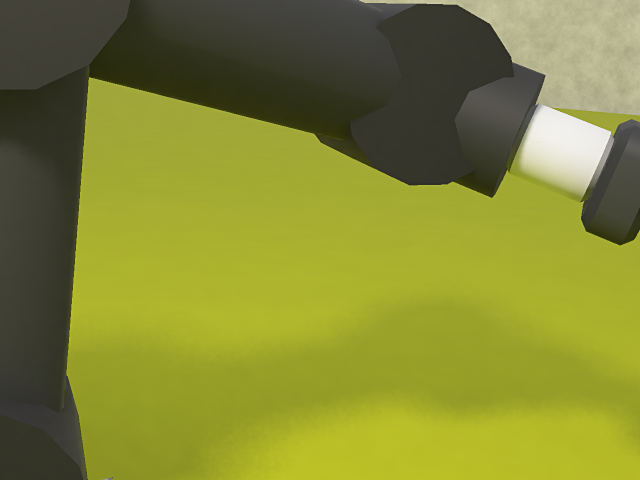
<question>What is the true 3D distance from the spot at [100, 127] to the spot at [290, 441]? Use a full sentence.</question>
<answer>The spot at [290, 441] lies at a distance from the spot at [100, 127] of about 189.1 cm.</answer>
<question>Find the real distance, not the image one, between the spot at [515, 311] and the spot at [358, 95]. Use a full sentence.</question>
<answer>The actual distance between the spot at [515, 311] and the spot at [358, 95] is close to 61.0 cm.</answer>
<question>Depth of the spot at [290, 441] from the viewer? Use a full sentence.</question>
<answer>The z-distance from the camera to the spot at [290, 441] is 71.6 cm.</answer>
